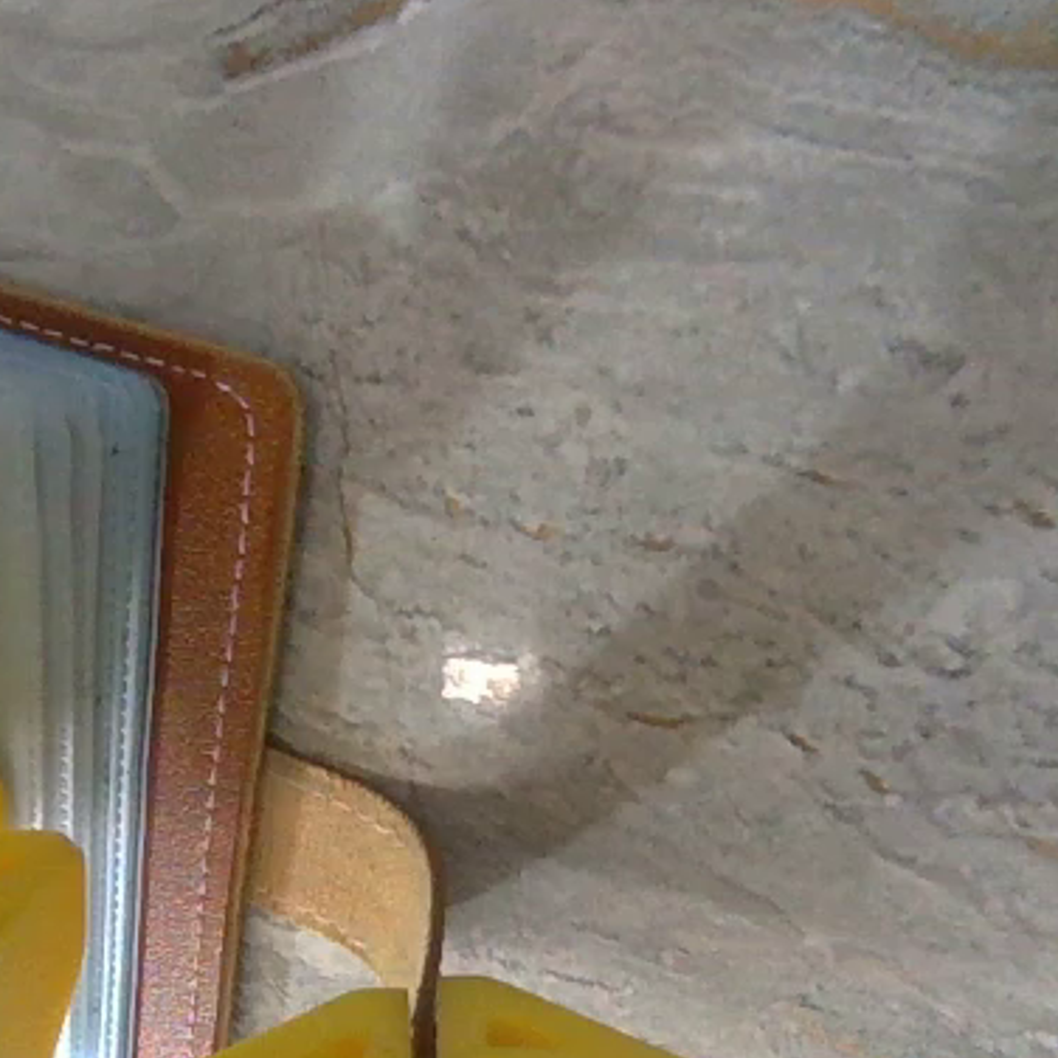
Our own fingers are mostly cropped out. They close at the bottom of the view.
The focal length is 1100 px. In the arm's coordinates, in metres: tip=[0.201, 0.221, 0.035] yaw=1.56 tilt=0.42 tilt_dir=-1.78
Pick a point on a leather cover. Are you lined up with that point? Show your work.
Leather cover: pixel (341, 862)
Spot straight below the gripper: (514, 887)
Gap right in the image: about -0.019 m
Gap up in the image: about 0.000 m
Image right, in the arm's axes = (cos(yaw), sin(yaw)) = (cos(1.56), sin(1.56)) = (0.011, 1.000)
Image up, in the arm's axes = (-sin(yaw), cos(yaw)) = (-1.000, 0.011)
Move = gap right * image right + gap up * image up = -0.019 * (0.011, 1.000) + 0.000 * (-1.000, 0.011) = (0.000, -0.019) m
Goal = tip + move = (0.201, 0.221) + (0.000, -0.019) = (0.201, 0.202) m
Distance to move = sqrt(0.000^2 + (-0.019)^2) = 0.019 m
Lined up (within 0.02 m)? 0.019 < 0.02, so yes
